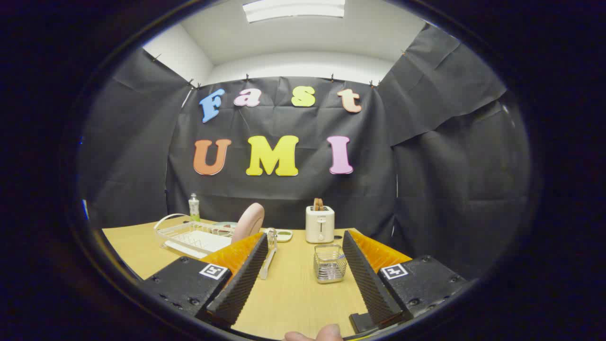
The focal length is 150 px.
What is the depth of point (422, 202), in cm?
67.4
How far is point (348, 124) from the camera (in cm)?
104.8
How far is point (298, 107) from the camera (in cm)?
103.3
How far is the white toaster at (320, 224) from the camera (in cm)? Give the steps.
Physical size ≈ 11.7 cm
Edges: (305, 224), (334, 224)
Size in pixels = 334 - 305 = 29 px
Distance = focal length * physical size / size in pixels = 150 * 11.7 / 29 = 60.5 cm
